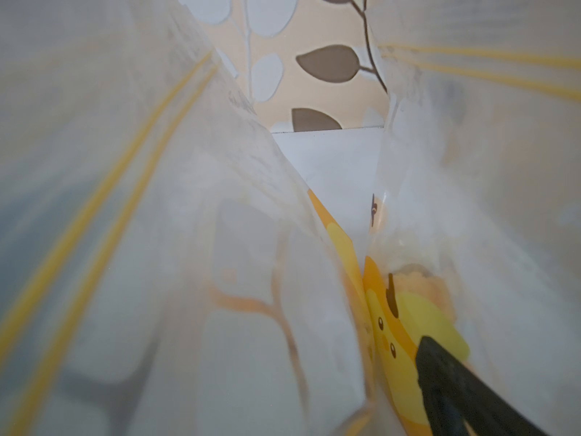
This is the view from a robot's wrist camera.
Query: camera distance: pixel column 134, row 402 less than pixel column 303, row 133?
Result: Yes.
Query: Between pixel column 303, row 133 and pixel column 134, row 402, what's the distance? Roughly is fine.
Result: About 424 mm.
Query: Could you estimate how far pixel column 250, row 68 is from the camera? Roughly is fine.
Result: About 413 mm.
Query: the depth at pixel column 411, row 355? Roughly is fine.
Result: About 126 mm.
Query: Along the optical axis, what's the offset from pixel column 435, row 372 to pixel column 342, row 53? Roughly is fine.
Result: About 345 mm.
Query: Range to pixel column 240, row 84? Roughly is fine.
Result: About 423 mm.
Query: Calculate the distance from pixel column 250, row 68 to pixel column 435, row 372. Roughly is fine.
Result: About 452 mm.
Query: How much distance lies between pixel column 411, row 355 and pixel column 342, row 53, point to point? Roughly is fine.
Result: About 453 mm.
